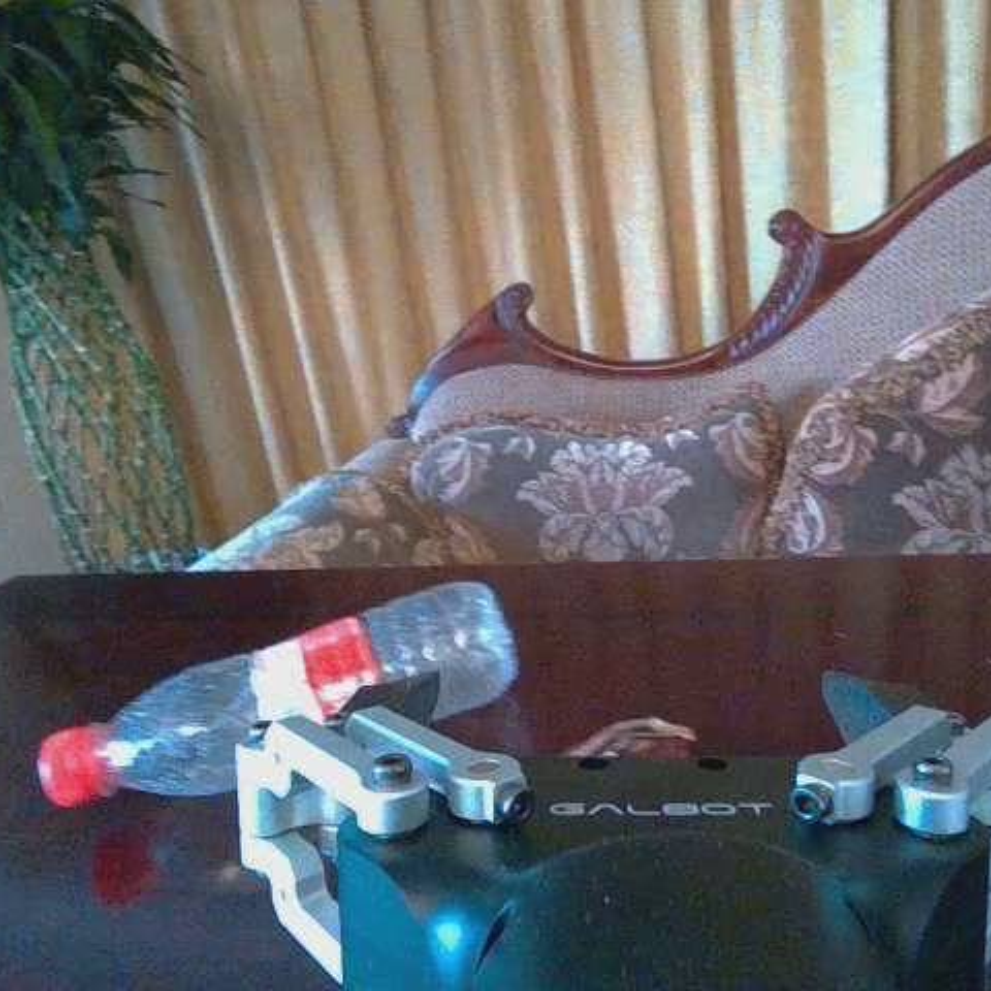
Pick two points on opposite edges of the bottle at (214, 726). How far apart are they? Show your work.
Actual span ≈ 20.7 cm
Edges: (42, 785), (507, 628)
Apparent span = √((507 − 42)² + (785 − 628)²) = 491 px
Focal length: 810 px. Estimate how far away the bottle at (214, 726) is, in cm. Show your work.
Distance from the camera = focal length × actual span ÷ apparent span = 810 × 20.7 ÷ 491 = 34.1 cm
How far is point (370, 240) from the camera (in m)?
2.265
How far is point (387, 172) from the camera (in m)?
2.183
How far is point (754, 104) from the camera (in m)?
1.938
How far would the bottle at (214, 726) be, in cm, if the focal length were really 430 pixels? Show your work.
Distance from the camera = focal length × actual span ÷ apparent span = 430 × 20.7 ÷ 491 = 18.1 cm
